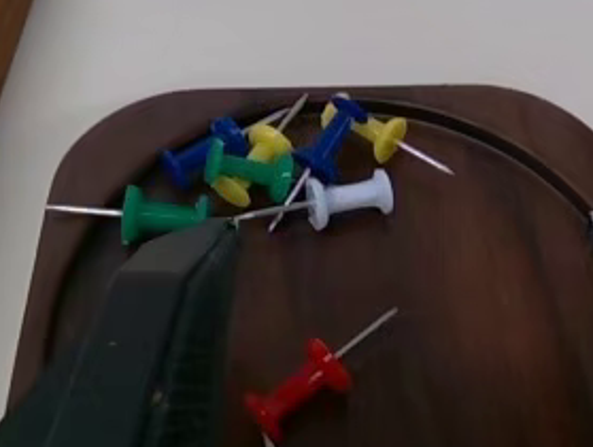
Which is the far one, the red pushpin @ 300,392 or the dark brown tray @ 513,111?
The dark brown tray is deeper.

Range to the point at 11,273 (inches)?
Its depth is about 5.5in.

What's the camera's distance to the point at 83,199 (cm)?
It's roughly 13.6cm from the lens.

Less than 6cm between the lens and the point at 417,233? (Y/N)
N

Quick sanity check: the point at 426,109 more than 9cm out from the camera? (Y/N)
Y

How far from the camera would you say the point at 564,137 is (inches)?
Depth: 5.8in.

